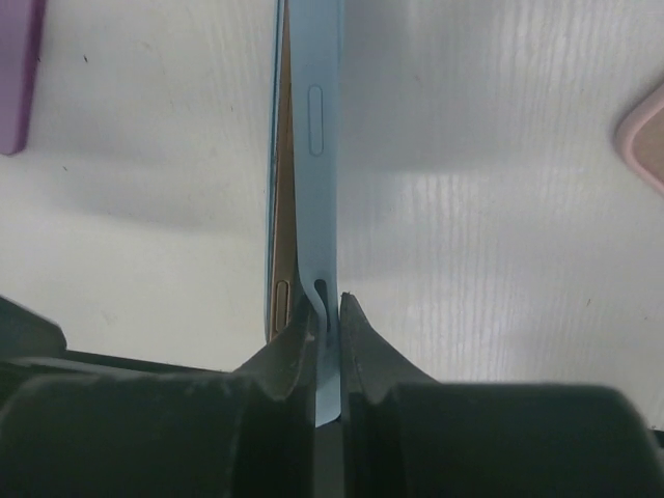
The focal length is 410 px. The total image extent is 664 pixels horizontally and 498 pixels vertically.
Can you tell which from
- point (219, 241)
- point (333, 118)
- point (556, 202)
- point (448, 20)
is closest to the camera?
point (333, 118)

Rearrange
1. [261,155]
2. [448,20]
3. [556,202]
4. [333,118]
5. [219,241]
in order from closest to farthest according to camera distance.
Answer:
[333,118] → [448,20] → [556,202] → [261,155] → [219,241]

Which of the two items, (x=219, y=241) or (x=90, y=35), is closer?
(x=90, y=35)

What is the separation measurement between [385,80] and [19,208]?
26.8 cm

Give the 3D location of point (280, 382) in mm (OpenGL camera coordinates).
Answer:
(-10, -23, -72)

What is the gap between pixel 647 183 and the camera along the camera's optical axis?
0.168 meters

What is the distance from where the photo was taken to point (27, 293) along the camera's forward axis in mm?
322

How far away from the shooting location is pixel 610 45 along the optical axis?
0.487 feet

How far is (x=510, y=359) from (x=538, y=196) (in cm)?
10.3

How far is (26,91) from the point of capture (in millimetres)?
218

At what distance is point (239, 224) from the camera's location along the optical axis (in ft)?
0.768

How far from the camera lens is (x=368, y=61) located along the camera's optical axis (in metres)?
0.172

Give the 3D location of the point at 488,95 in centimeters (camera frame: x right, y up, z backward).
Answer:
(6.4, 6.5, -16.8)

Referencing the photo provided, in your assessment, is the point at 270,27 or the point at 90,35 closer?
the point at 270,27

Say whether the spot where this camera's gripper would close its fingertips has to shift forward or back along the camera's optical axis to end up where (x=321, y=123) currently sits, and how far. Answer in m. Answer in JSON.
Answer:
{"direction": "back", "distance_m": 0.033}

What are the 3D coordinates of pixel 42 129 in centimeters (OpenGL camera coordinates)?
(-17.4, 7.3, -23.8)

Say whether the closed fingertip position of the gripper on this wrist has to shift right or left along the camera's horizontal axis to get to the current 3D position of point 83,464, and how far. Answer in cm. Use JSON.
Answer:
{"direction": "left", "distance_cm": 1.7}

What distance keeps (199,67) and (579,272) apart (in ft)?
0.686

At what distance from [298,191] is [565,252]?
0.142 metres

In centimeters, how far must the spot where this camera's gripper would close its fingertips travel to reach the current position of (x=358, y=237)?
7.5

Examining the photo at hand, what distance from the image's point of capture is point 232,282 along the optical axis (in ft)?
0.864

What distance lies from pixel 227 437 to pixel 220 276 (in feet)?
0.794

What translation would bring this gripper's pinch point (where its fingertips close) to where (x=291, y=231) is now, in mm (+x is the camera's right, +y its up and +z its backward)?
(-13, 24, 17)

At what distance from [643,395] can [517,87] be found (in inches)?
7.46

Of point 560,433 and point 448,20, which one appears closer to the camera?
point 560,433

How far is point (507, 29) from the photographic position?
0.506 ft

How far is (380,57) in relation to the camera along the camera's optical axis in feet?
0.560
